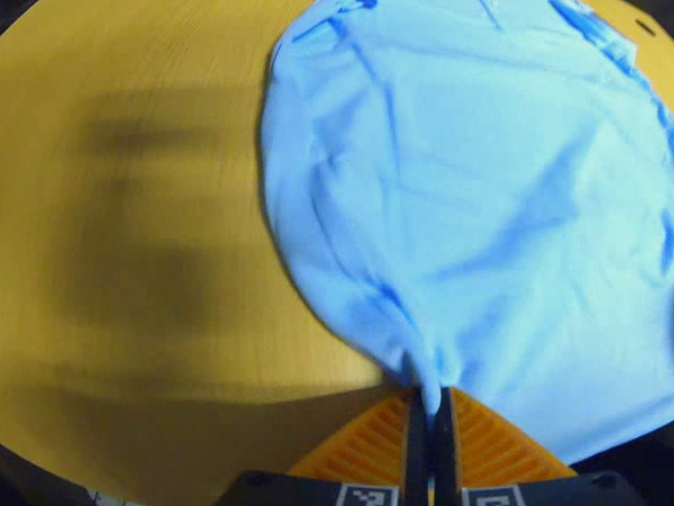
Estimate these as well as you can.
Of point (x=165, y=54) and point (x=616, y=441), which lies nearer to the camera?
Point (x=616, y=441).
How far away from the viewer does point (x=163, y=279) sit in inches?
5.9 inches.
Tell me the distance from the viewpoint to point (x=516, y=410). I need it in inches.
5.6 inches.
What is the depth value of point (x=397, y=185) in inches?
6.8 inches.
Which of point (x=640, y=198) and point (x=177, y=215) is at the front, depth-wise?
Point (x=177, y=215).
